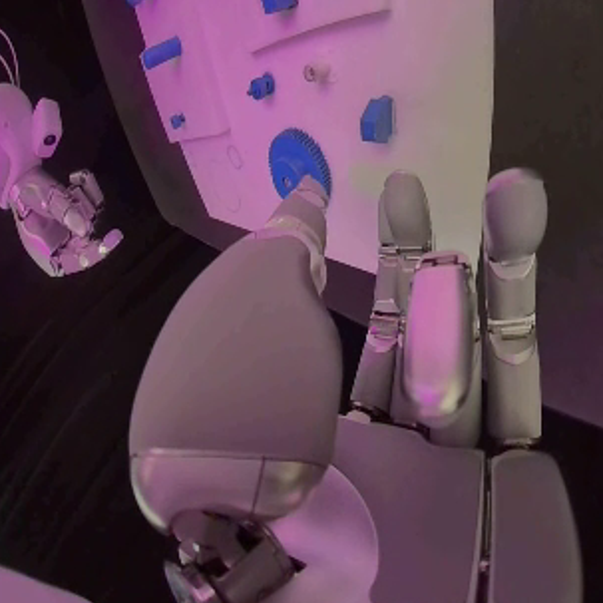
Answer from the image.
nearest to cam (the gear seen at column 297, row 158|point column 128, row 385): gear seen at column 297, row 158
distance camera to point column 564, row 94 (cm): 7.1
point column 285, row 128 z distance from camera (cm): 20.8
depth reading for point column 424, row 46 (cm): 10.2
